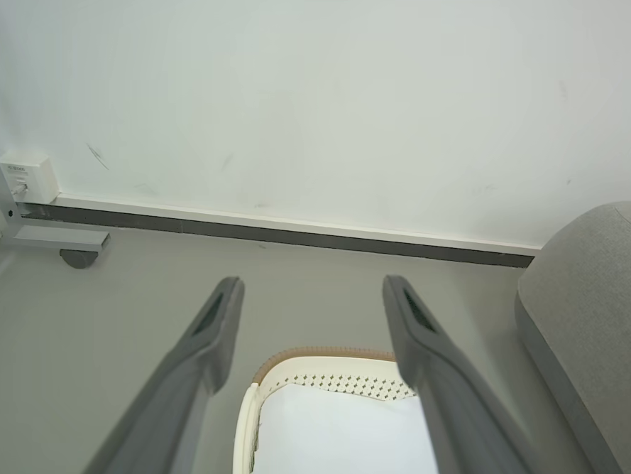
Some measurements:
Compute the depth of the basket at column 340, row 364 in camera coordinates. -> 0.458 m
Compute the depth of the surface at column 538, row 151 in camera coordinates. -> 0.744 m
Compute the depth of the surface at column 469, row 292 in camera coordinates. -> 0.827 m
Compute the depth of the surface at column 405, row 192 in camera coordinates. -> 0.792 m
Compute the depth of the surface at column 607, row 232 in camera coordinates. -> 0.530 m
Compute the depth of the surface at column 612, row 362 in camera coordinates. -> 0.465 m
